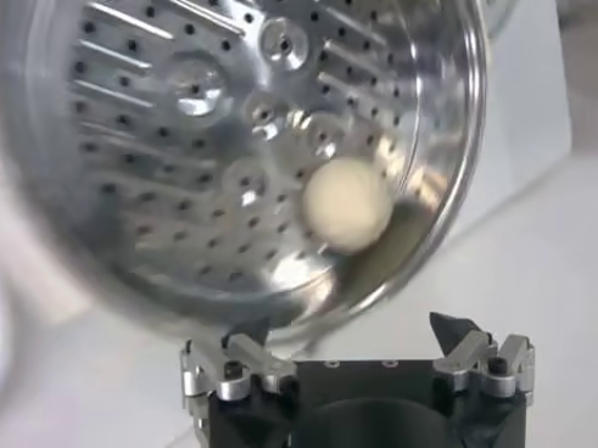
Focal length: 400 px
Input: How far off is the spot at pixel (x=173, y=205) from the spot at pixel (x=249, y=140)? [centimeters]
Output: 7.2 centimeters
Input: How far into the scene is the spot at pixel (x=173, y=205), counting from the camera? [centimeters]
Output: 29.8 centimeters
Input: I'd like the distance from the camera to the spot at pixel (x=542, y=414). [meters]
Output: 0.362 meters
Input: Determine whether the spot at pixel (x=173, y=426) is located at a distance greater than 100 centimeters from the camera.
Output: Nope
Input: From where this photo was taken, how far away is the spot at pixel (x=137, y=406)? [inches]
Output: 18.6 inches
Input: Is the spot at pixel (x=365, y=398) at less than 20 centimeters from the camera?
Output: Yep
